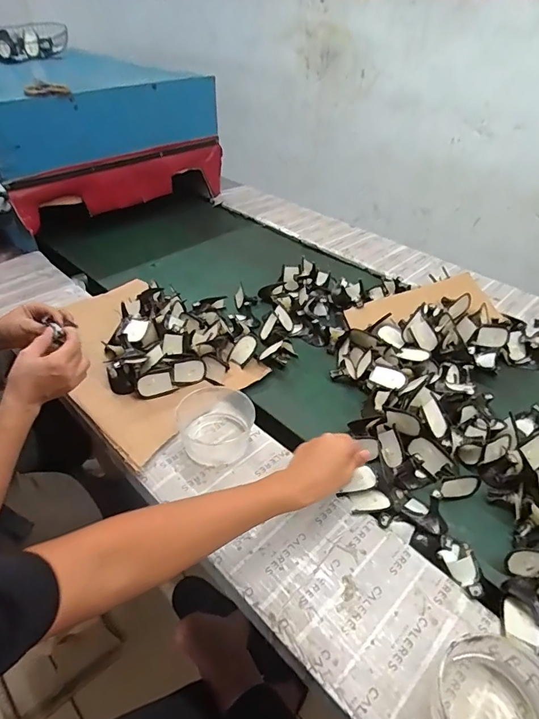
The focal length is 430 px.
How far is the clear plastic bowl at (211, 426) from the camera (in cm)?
67.3
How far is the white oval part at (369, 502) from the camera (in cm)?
61.9
